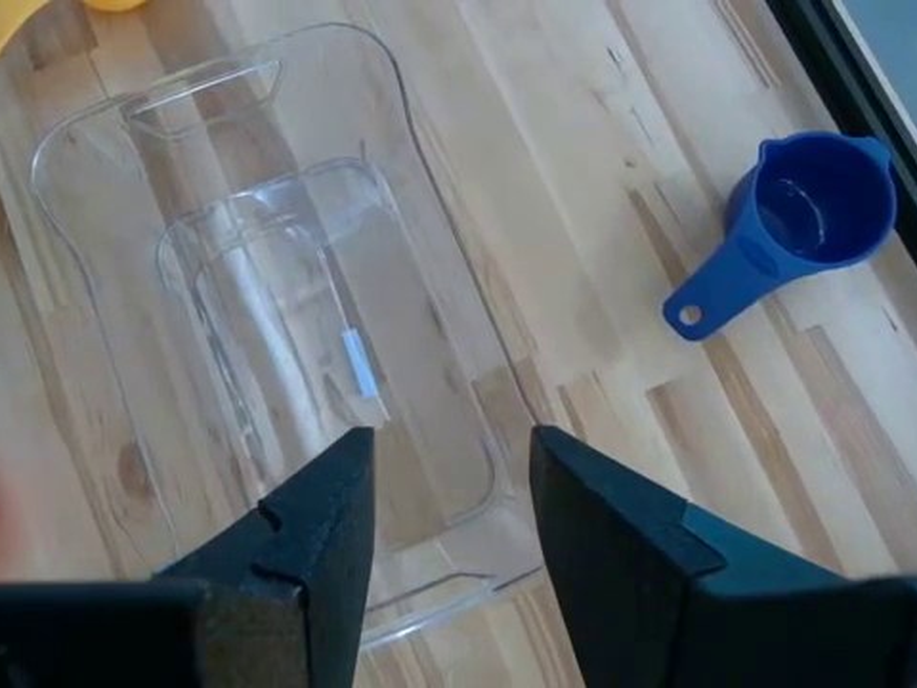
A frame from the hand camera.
(1) Which way is the blue cup from the gripper, left or right? Format: JSON
Solution: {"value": "right"}
(2) Give the vertical distance between the gripper's pointing direction and the blue cup in the hand-mounted camera view. Measure in mm. No need to be exact. Format: JSON Count down as positive.
Solution: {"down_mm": -9}
(3) gripper pushed 220 mm where it points... still short of the blue cup? Format: JSON
Solution: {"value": true}
